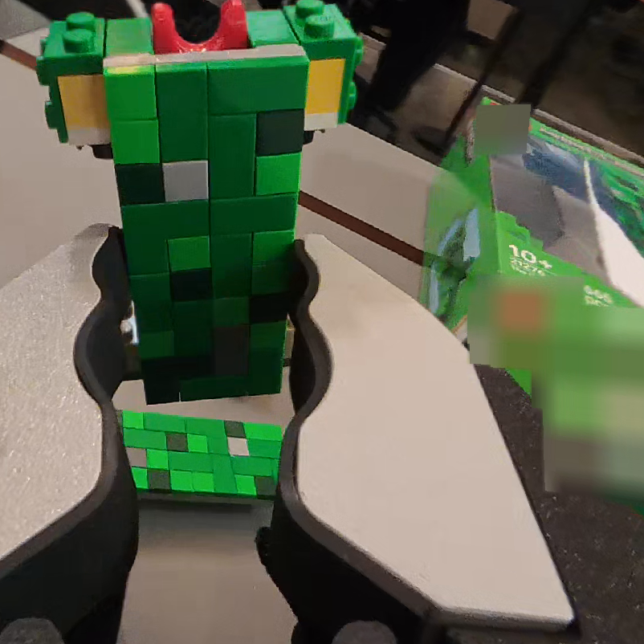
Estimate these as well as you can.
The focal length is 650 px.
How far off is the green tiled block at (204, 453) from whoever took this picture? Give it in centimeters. 23.6 cm
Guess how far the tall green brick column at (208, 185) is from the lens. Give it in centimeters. 10.9 cm
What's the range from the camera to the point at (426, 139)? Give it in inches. 106.3 in
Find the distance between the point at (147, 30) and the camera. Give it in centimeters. 10.2 cm
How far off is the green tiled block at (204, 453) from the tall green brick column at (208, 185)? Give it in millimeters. 147 mm
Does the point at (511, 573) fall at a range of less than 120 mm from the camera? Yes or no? Yes
